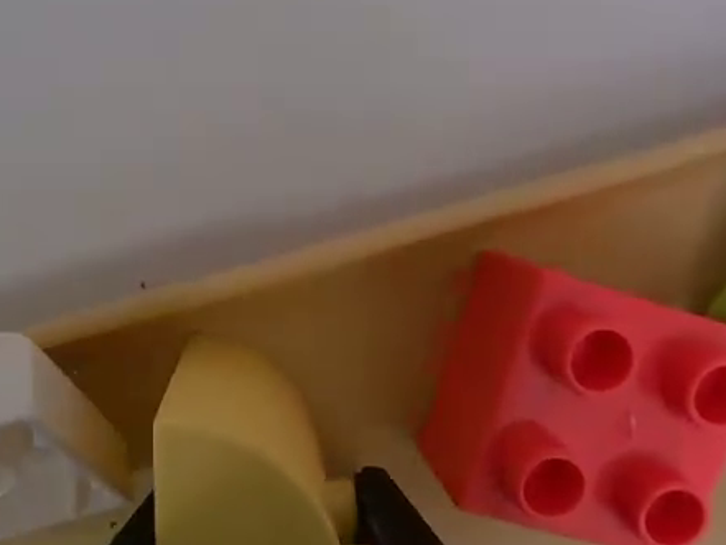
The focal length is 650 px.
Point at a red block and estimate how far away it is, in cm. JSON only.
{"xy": [619, 417], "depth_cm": 8.1}
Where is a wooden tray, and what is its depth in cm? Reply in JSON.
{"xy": [341, 285], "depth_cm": 9.5}
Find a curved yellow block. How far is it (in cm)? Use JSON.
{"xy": [244, 442], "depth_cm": 7.0}
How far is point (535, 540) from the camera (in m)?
0.10
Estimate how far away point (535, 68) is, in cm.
9.3
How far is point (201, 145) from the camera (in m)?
0.09
